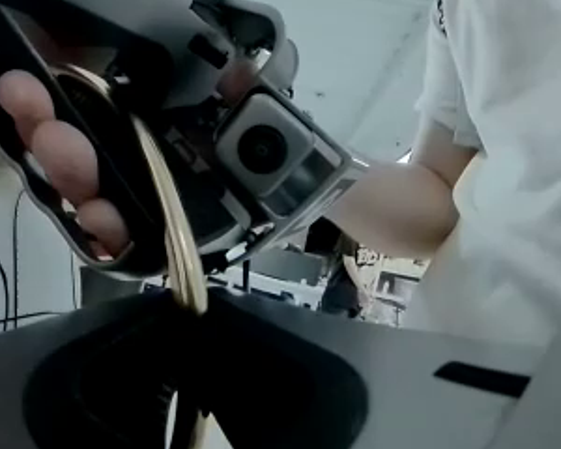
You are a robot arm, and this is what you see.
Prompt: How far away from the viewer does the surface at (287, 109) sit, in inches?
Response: 4.7 inches

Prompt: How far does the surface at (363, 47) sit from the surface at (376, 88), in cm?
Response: 65.9 centimetres

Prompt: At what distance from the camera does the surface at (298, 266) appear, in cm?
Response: 235.0 centimetres

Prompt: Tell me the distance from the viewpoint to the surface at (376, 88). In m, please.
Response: 2.865 metres

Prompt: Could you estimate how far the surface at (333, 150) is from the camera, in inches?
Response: 5.0 inches

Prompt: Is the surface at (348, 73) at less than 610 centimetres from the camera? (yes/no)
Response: Yes

